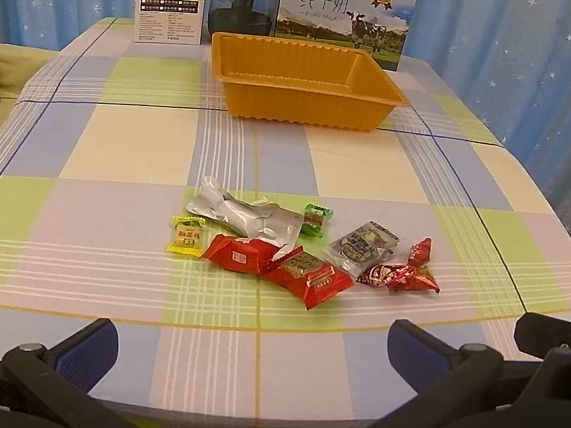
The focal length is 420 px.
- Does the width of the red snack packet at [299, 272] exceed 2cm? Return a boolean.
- True
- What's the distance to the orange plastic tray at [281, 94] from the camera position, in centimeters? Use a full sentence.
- The camera is separated from the orange plastic tray at [281, 94] by 51.5cm.
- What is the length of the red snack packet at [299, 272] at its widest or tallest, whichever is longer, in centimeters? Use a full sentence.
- The physical length of the red snack packet at [299, 272] comes to roughly 5.7cm.
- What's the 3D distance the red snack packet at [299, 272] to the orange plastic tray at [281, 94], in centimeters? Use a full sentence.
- The segment joining the red snack packet at [299, 272] and the orange plastic tray at [281, 94] has a length of 27.3cm.
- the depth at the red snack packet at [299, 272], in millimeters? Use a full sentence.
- The camera is separated from the red snack packet at [299, 272] by 334mm.
